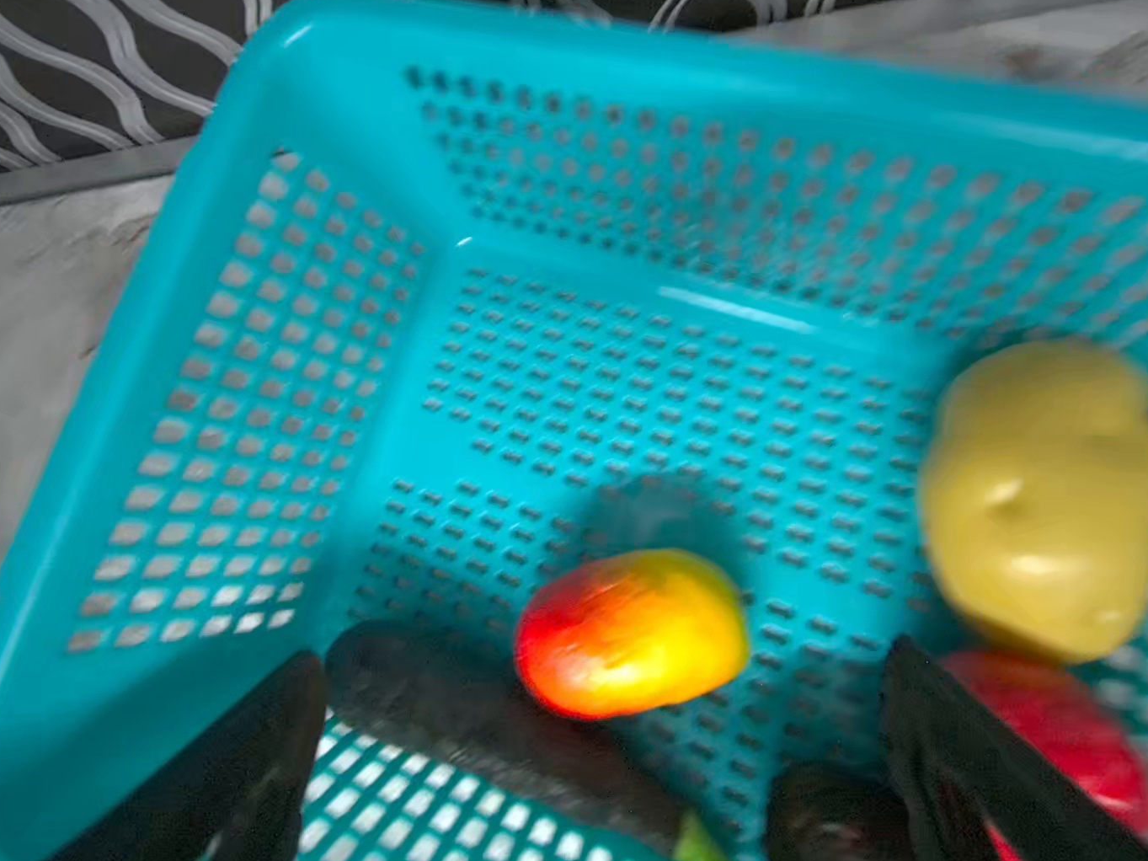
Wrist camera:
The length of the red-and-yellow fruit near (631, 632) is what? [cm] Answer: It comes to about 8.0 cm.
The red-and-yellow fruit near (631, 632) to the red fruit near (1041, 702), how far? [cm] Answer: That's roughly 11.7 cm.
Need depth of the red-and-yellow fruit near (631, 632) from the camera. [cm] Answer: It's about 18.3 cm away.
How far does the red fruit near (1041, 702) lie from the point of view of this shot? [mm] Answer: Somewhere near 157 mm.
